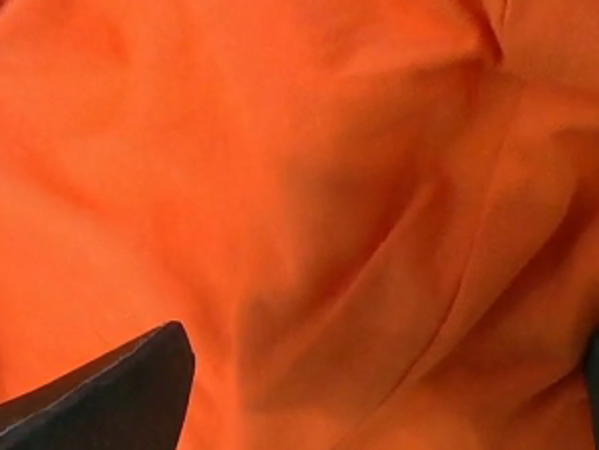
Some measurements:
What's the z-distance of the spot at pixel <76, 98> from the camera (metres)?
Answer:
0.18 metres
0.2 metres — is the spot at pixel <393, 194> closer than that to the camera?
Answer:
yep
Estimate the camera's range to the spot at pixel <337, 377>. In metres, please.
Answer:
0.16 metres
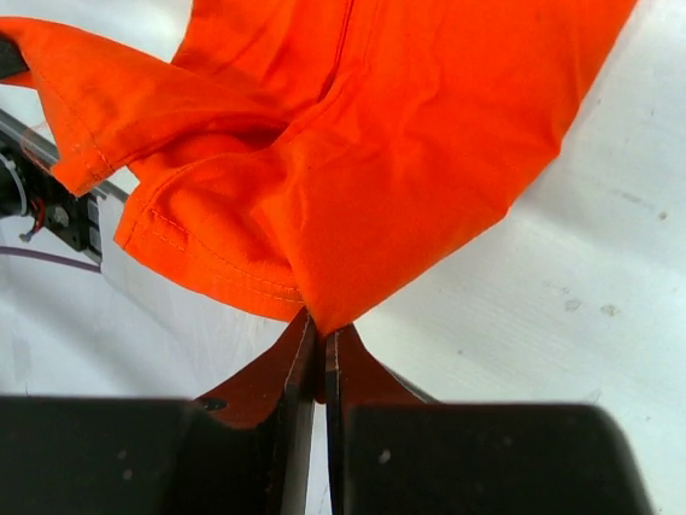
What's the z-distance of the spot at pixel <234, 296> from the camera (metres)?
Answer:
0.16 metres
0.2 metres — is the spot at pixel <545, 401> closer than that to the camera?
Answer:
nope
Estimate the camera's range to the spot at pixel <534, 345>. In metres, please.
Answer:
0.24 metres
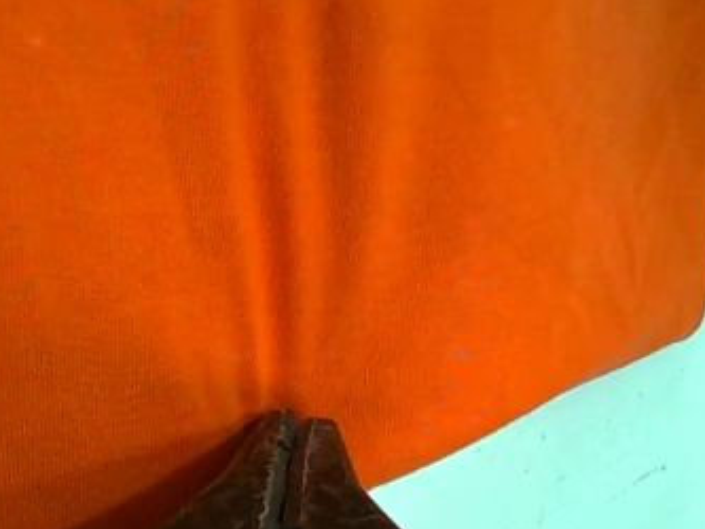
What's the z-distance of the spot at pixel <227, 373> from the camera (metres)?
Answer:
0.13 metres
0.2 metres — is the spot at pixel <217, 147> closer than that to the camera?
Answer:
yep
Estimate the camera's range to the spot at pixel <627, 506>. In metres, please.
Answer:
0.27 metres
